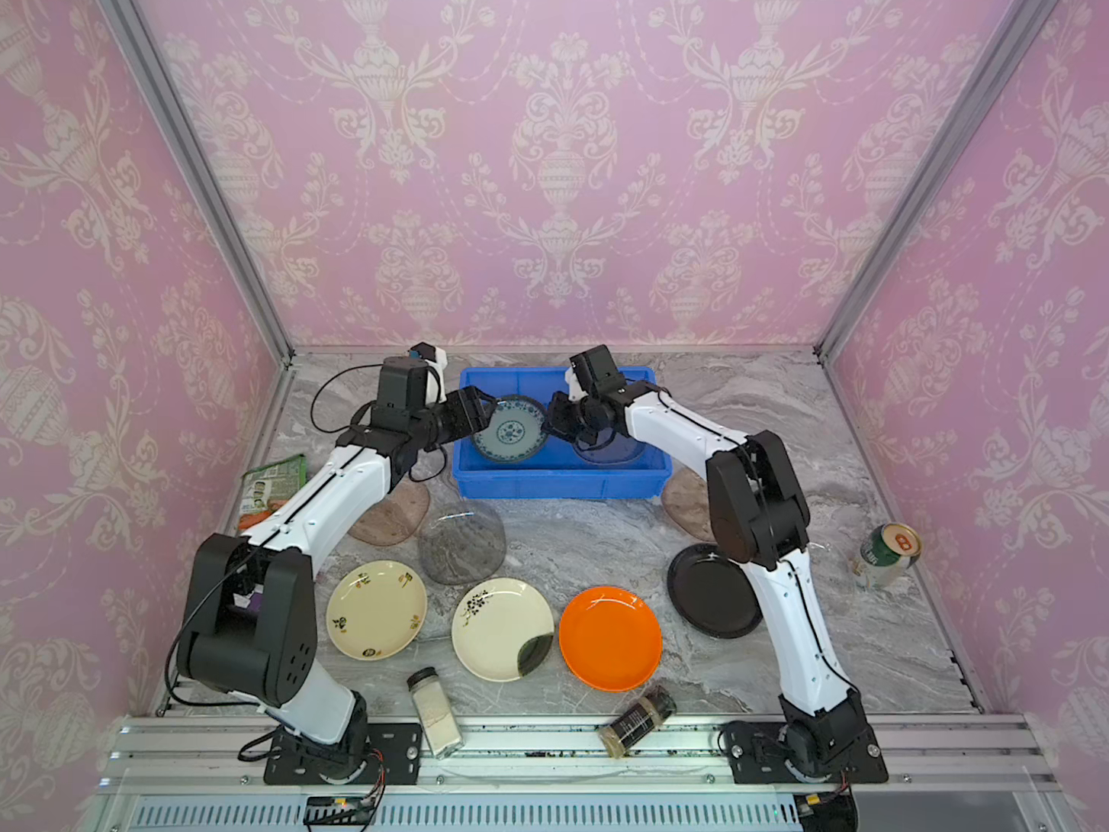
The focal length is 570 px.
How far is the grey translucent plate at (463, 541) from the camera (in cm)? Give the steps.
Opposite edges: (419, 541), (507, 541)
Actual size ≈ 14.8 cm
Size in pixels = 507 - 419 = 88 px
Distance from the camera = focal length * actual size / size in pixels = 570 * 14.8 / 88 = 95.9 cm
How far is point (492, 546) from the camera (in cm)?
94.8
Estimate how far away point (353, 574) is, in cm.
90.5
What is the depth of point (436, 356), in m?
0.828
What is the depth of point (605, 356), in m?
0.869
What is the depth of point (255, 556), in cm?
48.6
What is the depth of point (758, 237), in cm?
105.7
